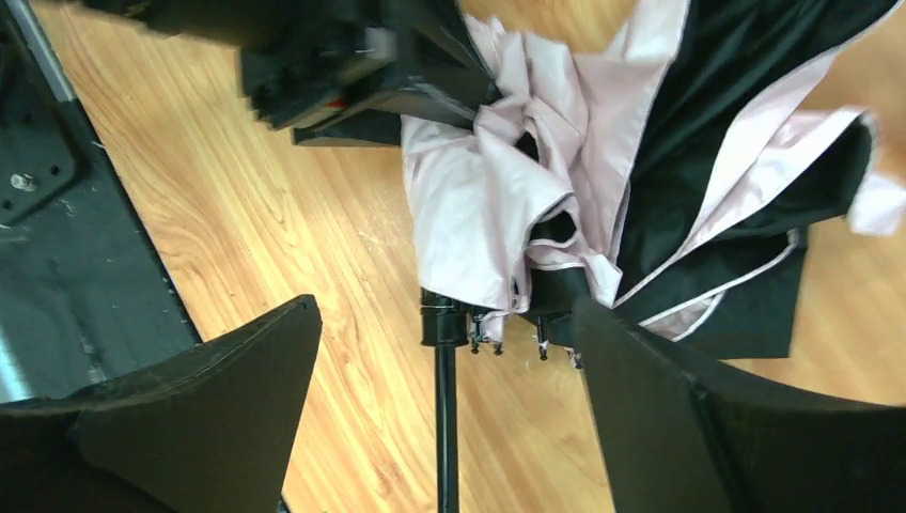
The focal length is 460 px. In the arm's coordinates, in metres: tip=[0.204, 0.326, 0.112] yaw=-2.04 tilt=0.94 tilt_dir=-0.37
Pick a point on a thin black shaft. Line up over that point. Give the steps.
Thin black shaft: pixel (447, 428)
Going straight down, the gripper lands at: (451, 302)
Gap right in the image ≈ -0.001 m
Gap up in the image ≈ -0.051 m
Image right, in the arm's axes = (cos(yaw), sin(yaw)) = (cos(-2.04), sin(-2.04)) = (-0.452, -0.892)
Image up, in the arm's axes = (-sin(yaw), cos(yaw)) = (0.892, -0.452)
Move = gap right × image right + gap up × image up = -0.001 × (-0.452, -0.892) + (-0.051) × (0.892, -0.452) = (-0.045, 0.024) m
Target = tip + move = (0.204, 0.326) + (-0.045, 0.024) = (0.159, 0.350) m
Length of the move = √((-0.045)² + 0.024²) = 0.051 m
Lined up already (within 0.02 m)? 0.051 ≥ 0.02, so no
